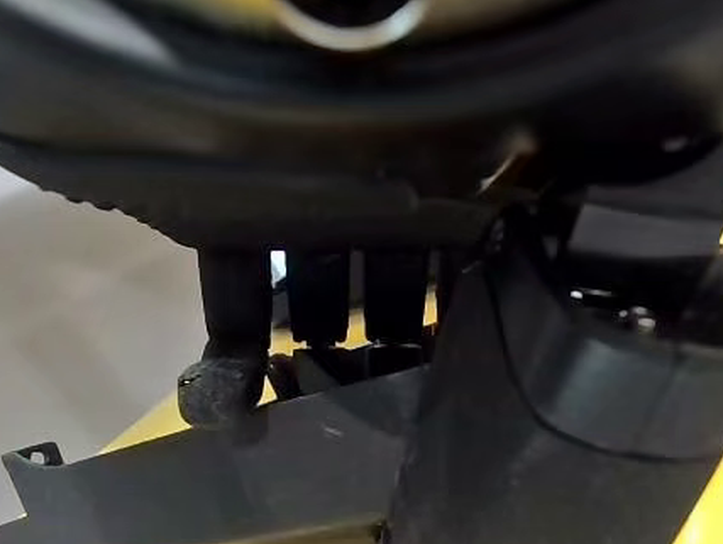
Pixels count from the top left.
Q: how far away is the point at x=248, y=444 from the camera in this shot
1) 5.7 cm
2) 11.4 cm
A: 2
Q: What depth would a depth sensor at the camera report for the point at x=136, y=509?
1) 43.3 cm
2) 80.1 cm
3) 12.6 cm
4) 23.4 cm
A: 3
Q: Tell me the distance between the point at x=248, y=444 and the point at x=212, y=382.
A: 1.7 cm
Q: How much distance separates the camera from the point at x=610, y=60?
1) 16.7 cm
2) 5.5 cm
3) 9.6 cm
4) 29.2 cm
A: 2
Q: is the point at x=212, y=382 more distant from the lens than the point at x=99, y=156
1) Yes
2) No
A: 1
